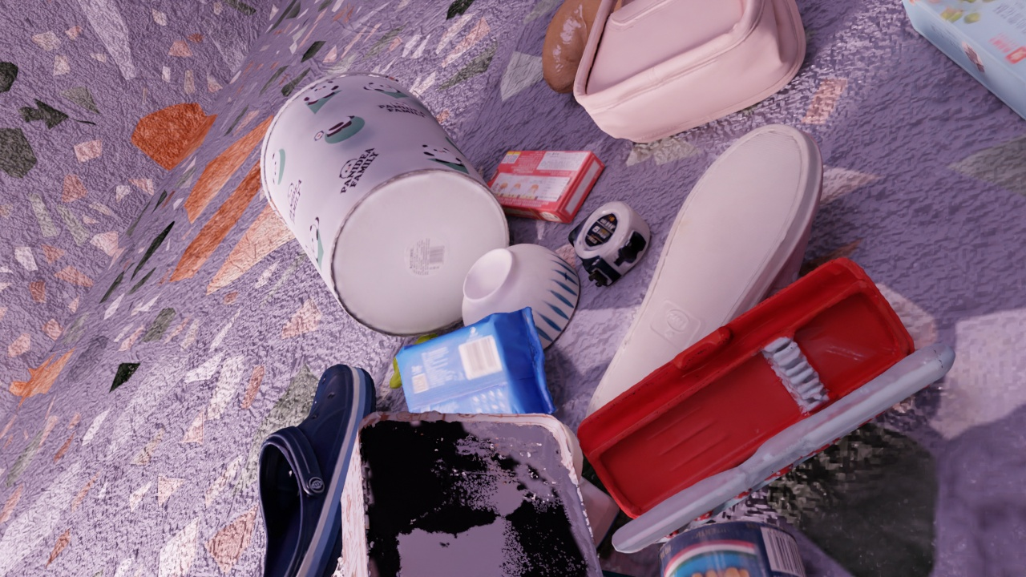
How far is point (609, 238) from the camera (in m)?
0.636
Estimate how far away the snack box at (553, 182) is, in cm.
79.7
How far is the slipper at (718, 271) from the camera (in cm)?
51.7
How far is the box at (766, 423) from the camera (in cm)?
41.3
